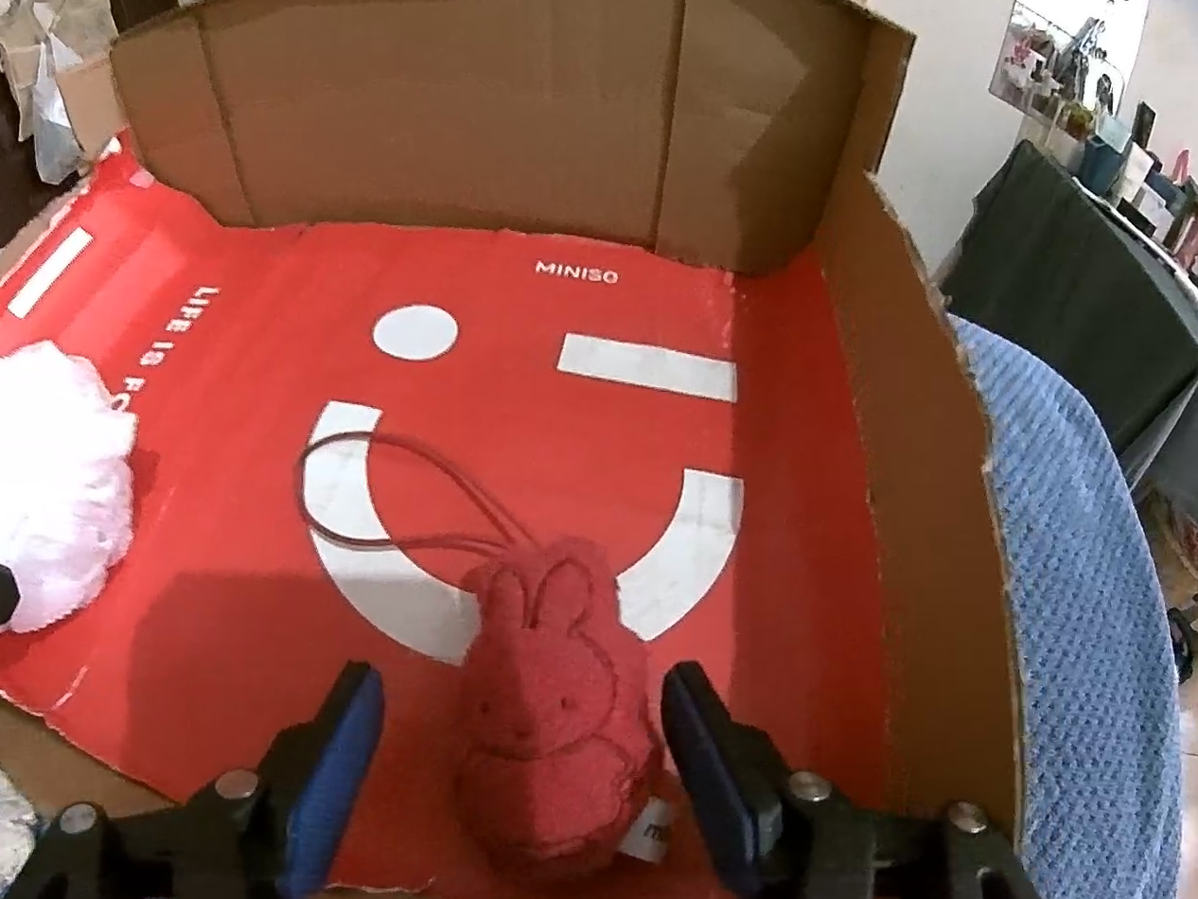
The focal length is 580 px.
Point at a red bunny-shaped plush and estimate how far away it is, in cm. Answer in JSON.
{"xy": [563, 750], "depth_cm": 10.4}
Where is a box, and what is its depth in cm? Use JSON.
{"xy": [662, 105], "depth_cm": 17.5}
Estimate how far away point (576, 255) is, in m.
0.231
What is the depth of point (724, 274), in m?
0.228
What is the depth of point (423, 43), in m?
0.168
